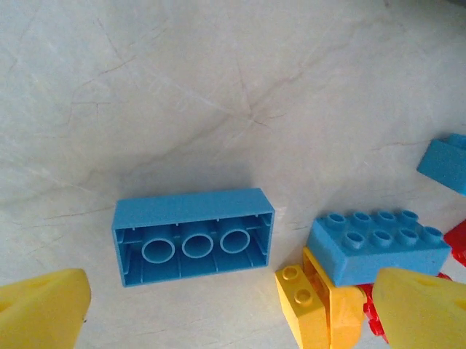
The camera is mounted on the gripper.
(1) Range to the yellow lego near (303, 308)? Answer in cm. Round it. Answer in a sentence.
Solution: The yellow lego near (303, 308) appears at a camera distance of 15 cm.
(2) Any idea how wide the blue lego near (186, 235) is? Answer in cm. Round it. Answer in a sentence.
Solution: From the image, the width of the blue lego near (186, 235) is estimated at 4 cm.
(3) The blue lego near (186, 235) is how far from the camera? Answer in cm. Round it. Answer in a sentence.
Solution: The blue lego near (186, 235) sits 11 cm from the camera.
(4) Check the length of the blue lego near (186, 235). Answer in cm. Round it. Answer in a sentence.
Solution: Physically, the blue lego near (186, 235) is about 6 cm in length.
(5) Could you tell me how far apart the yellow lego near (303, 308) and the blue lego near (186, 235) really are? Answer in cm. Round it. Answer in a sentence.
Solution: distance from the yellow lego near (303, 308) to the blue lego near (186, 235) is roughly 8 cm
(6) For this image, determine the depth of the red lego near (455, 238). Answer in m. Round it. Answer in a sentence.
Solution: In this image, the depth of the red lego near (455, 238) is roughly 0.19 m.
